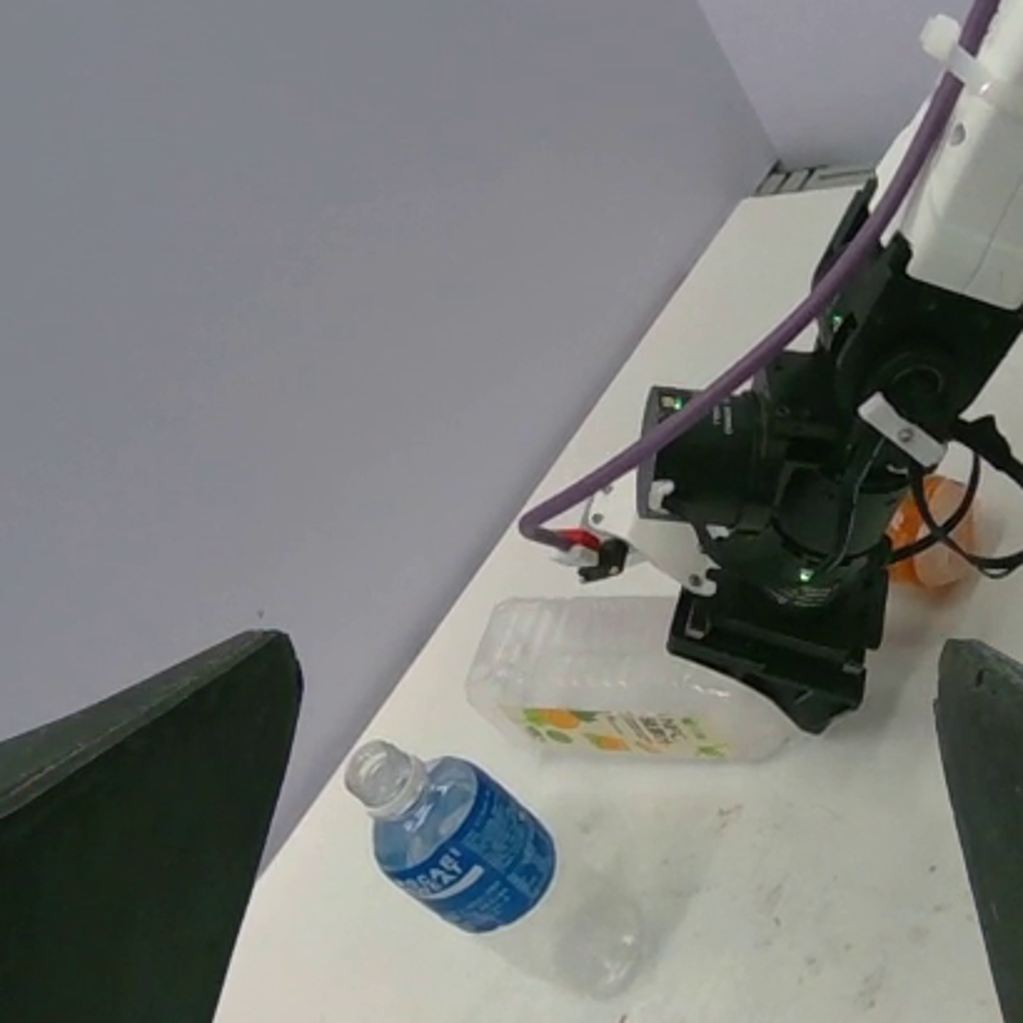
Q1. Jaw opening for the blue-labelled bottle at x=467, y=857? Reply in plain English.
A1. Somewhere near 62 mm.

